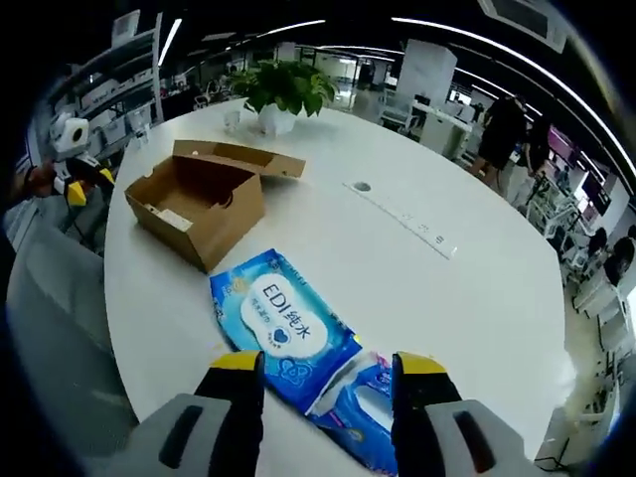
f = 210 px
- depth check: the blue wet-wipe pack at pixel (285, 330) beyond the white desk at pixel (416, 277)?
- nope
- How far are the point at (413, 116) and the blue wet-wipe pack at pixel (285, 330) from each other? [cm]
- 342.0 centimeters
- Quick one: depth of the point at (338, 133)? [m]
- 0.728 meters
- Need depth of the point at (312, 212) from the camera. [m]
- 0.396 meters
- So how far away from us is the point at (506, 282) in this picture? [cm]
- 34.1 centimeters
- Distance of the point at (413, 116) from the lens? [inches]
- 97.6 inches
